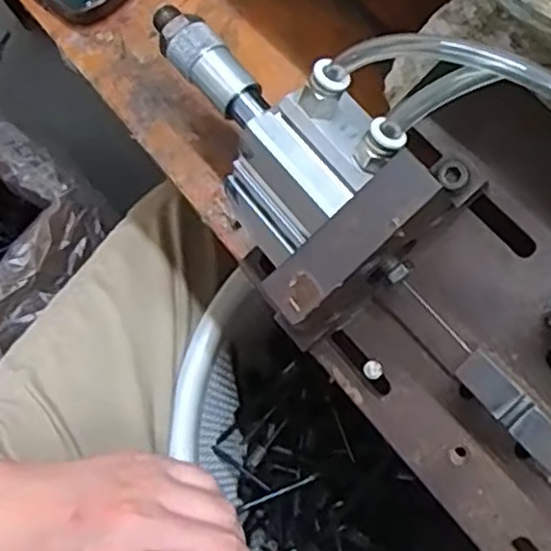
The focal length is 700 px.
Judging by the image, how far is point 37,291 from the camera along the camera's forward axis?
645 mm

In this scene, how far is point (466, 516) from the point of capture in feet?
0.949

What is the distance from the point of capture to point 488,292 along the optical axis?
0.948ft

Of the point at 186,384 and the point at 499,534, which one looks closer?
the point at 499,534

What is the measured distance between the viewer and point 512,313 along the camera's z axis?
286 mm

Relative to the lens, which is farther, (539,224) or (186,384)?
(186,384)

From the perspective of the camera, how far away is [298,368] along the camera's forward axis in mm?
534

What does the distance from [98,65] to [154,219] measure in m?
0.174

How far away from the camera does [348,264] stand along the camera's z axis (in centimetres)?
23.7

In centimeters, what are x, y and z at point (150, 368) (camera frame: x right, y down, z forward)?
(-8.6, 6.3, 50.7)

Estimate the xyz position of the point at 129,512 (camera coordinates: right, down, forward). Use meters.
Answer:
(-0.065, 0.104, 0.337)

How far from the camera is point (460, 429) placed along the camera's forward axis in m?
0.292

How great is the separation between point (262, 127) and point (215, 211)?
99 mm

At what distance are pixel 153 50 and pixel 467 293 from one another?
8.61 inches

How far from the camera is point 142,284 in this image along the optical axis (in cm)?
52.3

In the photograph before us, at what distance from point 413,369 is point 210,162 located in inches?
5.86

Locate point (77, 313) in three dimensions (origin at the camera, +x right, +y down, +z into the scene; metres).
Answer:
(-0.141, 0.025, 0.520)

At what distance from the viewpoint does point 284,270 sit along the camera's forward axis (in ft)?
0.807

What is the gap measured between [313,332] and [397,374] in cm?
4.1

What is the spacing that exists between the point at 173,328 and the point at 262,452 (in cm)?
10.9
